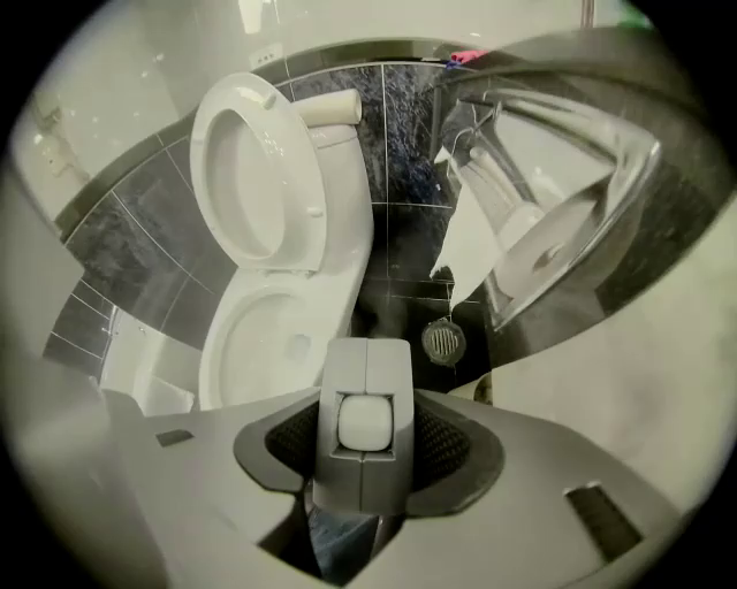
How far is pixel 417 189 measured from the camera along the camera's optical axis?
0.503 meters

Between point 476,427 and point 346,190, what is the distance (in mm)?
409

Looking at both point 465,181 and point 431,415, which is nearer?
point 431,415

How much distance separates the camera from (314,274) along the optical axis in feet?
1.513

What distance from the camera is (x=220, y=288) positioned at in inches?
23.36

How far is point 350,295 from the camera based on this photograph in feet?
1.351

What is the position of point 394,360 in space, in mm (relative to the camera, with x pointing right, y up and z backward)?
(13, -34, -89)

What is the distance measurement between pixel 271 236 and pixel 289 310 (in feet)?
0.746

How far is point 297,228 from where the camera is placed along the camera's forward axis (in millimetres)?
319

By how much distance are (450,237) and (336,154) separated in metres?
0.287

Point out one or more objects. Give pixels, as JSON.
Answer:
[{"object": "toilet paper roll", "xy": [542, 247]}, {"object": "floor drain", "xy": [442, 339]}]

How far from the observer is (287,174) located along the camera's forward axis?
24.6cm

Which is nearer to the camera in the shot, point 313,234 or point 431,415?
point 431,415

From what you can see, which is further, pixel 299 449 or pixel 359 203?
pixel 359 203

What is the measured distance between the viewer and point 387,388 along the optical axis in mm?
82

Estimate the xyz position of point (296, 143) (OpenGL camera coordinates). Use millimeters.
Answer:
(-119, 251, -214)

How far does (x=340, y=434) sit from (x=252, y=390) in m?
0.469

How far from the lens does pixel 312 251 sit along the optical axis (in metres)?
0.386
